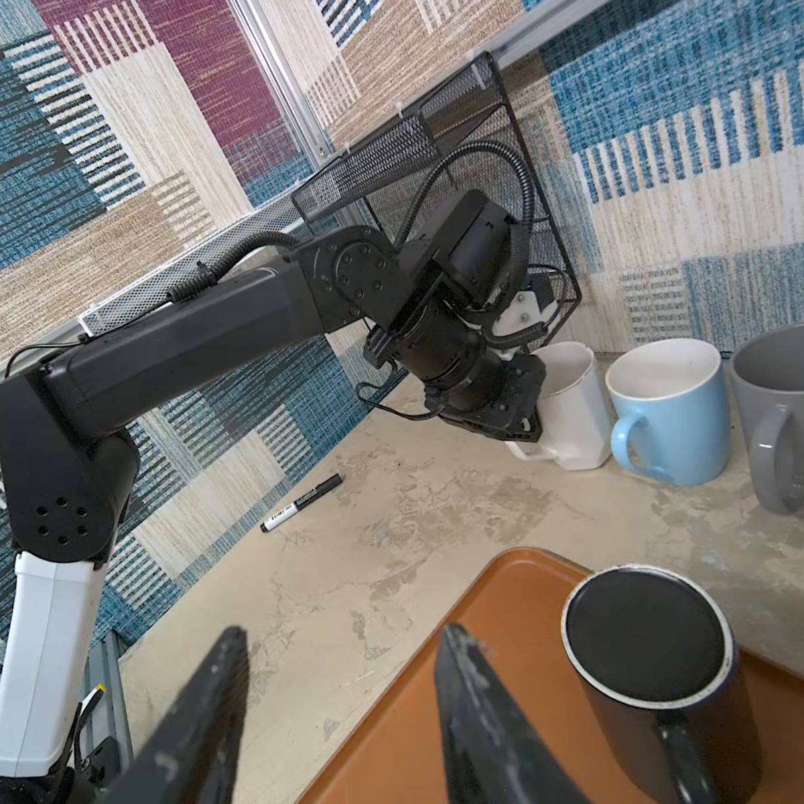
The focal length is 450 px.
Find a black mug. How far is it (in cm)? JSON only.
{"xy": [654, 668], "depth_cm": 22.9}
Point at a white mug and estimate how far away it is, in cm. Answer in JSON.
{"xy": [573, 411], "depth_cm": 44.2}
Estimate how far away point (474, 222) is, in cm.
33.3
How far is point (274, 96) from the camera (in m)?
0.797
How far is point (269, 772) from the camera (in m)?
0.402
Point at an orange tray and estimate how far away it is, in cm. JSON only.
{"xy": [509, 607], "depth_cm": 40.2}
